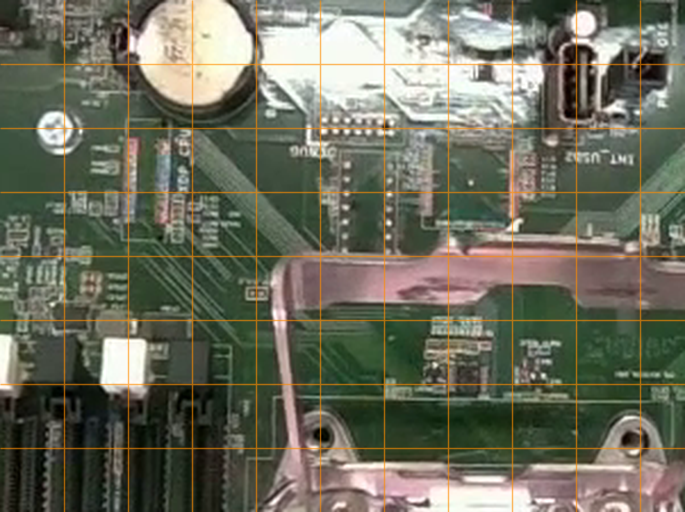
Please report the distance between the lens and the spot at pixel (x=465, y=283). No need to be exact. Roughly 6 in
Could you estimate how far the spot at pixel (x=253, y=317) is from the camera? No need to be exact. Roughly 6 in
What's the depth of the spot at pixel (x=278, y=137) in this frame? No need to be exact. Roughly 6 in
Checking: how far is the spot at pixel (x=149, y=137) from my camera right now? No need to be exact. Roughly 7 in
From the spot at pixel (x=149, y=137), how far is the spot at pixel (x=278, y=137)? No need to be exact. Roughly 1 in
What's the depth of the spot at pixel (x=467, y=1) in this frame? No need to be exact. Roughly 7 in
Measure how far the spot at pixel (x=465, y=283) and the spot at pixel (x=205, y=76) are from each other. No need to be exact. Roughly 2 in
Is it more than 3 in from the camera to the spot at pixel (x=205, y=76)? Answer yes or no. Yes
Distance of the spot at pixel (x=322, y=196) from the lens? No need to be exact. Roughly 6 in
